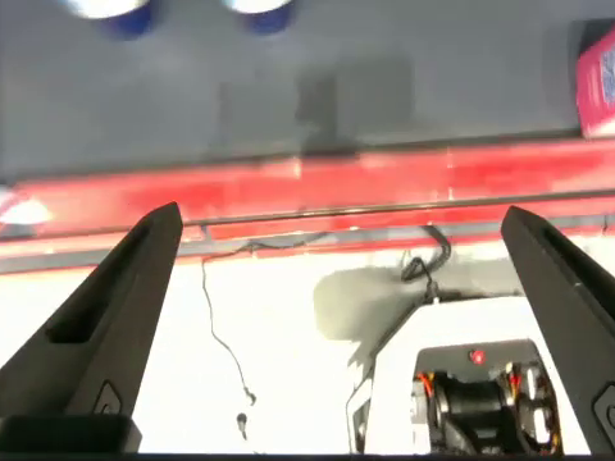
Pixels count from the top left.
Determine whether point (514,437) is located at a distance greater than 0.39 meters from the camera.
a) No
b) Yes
b
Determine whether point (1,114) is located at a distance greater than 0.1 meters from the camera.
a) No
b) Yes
b
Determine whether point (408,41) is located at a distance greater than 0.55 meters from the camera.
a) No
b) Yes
a
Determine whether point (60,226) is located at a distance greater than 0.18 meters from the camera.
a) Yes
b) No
a
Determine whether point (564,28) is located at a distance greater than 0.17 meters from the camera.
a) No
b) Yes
b
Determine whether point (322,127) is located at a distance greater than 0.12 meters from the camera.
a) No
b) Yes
b
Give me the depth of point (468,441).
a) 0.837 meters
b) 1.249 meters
a
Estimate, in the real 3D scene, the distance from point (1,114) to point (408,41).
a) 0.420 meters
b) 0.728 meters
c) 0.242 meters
c
